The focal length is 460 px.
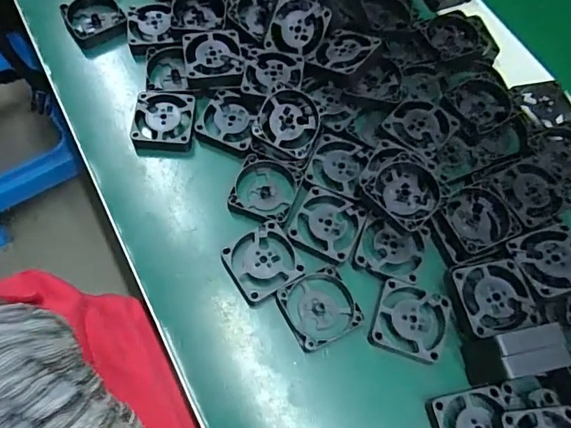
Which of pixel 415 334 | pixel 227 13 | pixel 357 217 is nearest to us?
pixel 415 334

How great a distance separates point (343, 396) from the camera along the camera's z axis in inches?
10.68

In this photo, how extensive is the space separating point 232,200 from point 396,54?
160 millimetres

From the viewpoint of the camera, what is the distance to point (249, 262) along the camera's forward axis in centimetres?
27.6

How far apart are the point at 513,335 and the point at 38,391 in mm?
219

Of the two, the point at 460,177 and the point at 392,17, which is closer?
the point at 460,177

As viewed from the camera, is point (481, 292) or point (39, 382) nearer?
point (39, 382)

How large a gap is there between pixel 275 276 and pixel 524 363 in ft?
0.45

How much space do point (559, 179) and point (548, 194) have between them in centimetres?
1.6

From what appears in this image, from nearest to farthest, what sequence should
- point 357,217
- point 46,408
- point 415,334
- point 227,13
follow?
point 46,408 < point 415,334 < point 357,217 < point 227,13

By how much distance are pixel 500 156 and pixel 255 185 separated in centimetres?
16.6

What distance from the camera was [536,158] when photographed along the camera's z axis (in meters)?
0.31

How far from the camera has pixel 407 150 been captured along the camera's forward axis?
30.4 cm

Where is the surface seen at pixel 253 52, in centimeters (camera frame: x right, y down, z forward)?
(-2.3, -11.3, 32.7)

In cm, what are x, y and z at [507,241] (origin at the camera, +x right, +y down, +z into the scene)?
(13.3, 1.7, 28.6)

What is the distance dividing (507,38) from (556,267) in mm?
201

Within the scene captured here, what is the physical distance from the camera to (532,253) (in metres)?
0.28

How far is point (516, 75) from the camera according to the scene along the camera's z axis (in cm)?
35.5

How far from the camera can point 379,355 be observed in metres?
0.28

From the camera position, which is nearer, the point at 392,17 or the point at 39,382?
the point at 39,382

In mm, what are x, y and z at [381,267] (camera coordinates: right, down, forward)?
(58, 32, 282)

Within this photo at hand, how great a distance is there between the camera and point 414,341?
0.871 ft

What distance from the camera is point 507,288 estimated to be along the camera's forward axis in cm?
27.1
